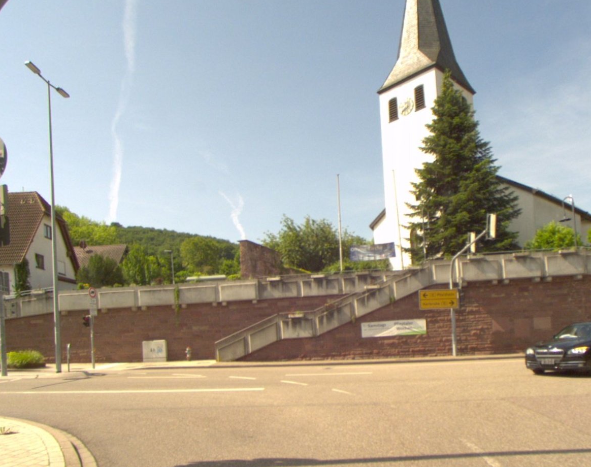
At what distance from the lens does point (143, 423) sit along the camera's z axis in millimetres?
8483

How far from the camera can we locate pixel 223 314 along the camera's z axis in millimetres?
28937

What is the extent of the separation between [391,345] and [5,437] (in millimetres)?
19518

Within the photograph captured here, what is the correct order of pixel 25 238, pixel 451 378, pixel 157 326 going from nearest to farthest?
pixel 451 378
pixel 157 326
pixel 25 238

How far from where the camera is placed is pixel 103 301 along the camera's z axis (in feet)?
95.9

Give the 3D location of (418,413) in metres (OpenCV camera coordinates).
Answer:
(2.36, 3.39, 8.20)

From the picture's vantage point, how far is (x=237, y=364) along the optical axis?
80.1 ft

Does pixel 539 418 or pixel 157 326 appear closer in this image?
pixel 539 418

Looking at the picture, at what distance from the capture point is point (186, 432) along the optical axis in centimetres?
751

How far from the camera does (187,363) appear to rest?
88.7 ft

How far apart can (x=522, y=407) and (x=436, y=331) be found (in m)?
16.1

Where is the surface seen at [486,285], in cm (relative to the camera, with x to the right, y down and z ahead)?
(1011, 268, 2382)

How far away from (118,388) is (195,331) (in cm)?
1420

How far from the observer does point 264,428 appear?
7.54 m

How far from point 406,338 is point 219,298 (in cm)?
1165

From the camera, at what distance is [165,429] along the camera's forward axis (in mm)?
7964

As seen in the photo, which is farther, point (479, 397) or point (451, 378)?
point (451, 378)

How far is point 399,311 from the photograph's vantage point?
81.0 ft

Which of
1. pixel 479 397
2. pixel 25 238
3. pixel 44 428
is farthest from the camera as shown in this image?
pixel 25 238

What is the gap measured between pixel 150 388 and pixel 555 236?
111 ft

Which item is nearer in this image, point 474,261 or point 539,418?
point 539,418

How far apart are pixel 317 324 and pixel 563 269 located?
13.1 meters

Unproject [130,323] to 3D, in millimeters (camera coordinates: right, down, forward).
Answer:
(-10243, 5676, 29030)
